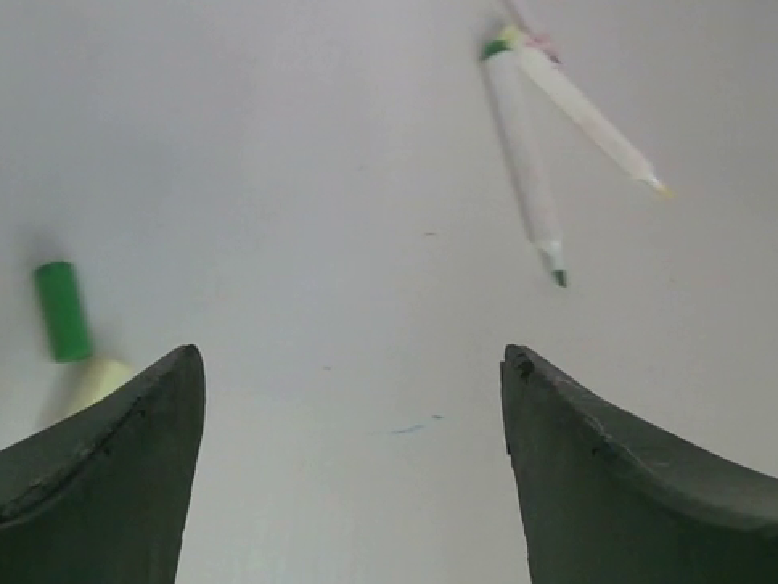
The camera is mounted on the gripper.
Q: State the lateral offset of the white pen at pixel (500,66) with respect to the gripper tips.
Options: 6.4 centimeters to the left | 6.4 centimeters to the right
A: 6.4 centimeters to the right
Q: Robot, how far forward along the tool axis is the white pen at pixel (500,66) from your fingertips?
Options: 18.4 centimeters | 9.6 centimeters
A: 18.4 centimeters
